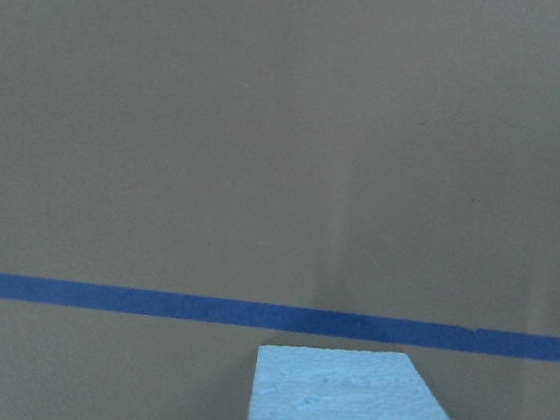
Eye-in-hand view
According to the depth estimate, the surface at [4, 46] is 7.2 in from the camera.
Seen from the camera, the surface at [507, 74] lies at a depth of 7.2 in.
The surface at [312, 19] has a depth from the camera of 7.2 in.
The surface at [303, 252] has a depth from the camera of 7.5 in.
